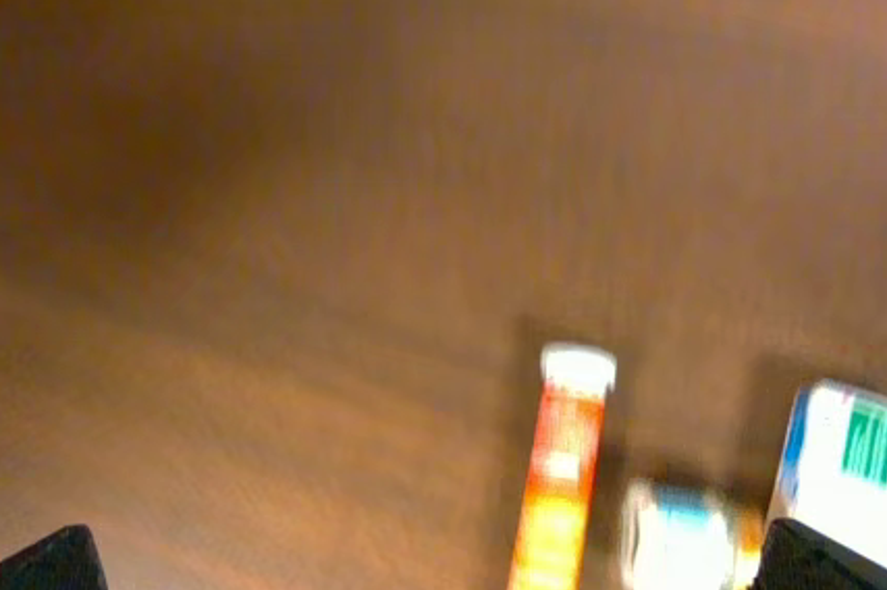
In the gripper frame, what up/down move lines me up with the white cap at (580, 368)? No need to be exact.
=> 8 cm down
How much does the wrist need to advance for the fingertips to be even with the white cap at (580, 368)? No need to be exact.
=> about 19 cm
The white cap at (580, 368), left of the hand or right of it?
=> right
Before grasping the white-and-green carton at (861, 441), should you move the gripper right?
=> yes
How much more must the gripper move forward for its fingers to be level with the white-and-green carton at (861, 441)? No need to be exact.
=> about 16 cm
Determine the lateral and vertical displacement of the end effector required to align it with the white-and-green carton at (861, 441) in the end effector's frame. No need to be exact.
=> 18 cm to the right and 10 cm down
